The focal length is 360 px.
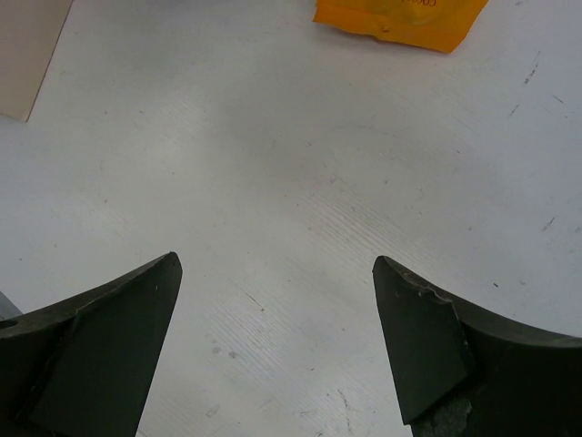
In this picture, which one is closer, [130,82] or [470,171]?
[470,171]

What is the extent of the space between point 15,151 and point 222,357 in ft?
0.969

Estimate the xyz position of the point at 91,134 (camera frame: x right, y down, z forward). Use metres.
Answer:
(-0.200, -0.089, 0.353)

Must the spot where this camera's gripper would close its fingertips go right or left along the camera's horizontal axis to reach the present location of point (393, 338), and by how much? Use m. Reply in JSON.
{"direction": "right", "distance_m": 0.042}

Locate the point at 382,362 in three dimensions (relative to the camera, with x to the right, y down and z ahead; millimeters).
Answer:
(78, 119, 304)

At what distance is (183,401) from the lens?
1.042 ft

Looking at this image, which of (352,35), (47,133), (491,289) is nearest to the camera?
(491,289)

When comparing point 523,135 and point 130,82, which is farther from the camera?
point 130,82

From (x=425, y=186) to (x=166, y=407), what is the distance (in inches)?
12.01

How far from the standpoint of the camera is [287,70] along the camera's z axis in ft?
1.111

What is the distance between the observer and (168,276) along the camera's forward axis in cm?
13.6

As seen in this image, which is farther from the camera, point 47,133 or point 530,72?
point 47,133

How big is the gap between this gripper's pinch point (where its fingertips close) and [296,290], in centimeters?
17.4

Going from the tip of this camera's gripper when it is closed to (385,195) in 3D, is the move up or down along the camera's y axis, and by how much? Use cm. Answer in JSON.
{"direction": "up", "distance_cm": 4.2}

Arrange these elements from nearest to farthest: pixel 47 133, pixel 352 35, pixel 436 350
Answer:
pixel 436 350 → pixel 352 35 → pixel 47 133

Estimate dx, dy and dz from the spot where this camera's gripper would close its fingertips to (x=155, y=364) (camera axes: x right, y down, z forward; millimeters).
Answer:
(-42, 33, -25)

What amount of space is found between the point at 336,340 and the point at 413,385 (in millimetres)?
213

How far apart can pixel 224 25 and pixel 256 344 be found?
307 millimetres

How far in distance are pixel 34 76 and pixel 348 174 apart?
1.097ft

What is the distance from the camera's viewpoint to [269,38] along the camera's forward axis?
0.344 metres

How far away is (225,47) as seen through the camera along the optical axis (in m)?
0.347

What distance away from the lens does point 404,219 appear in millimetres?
314

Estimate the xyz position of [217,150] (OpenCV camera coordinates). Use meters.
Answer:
(-0.070, -0.069, 0.338)

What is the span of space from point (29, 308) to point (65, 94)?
21.6 cm

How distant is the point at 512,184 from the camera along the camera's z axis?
308 millimetres

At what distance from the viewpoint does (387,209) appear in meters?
0.317

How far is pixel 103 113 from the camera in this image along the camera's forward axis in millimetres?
354
